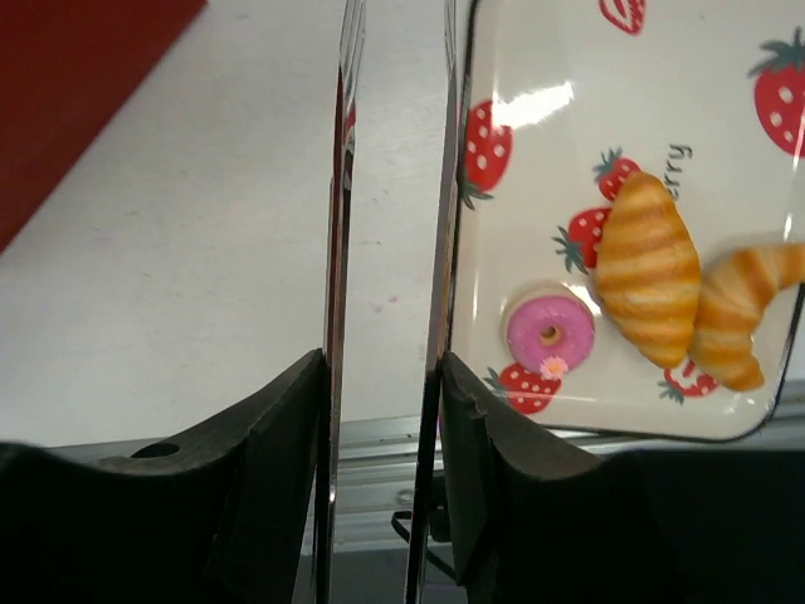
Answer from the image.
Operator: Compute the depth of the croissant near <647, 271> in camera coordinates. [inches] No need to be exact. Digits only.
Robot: 13
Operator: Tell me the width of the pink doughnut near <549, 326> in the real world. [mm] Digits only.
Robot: 65
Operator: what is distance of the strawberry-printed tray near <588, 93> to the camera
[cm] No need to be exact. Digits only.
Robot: 36
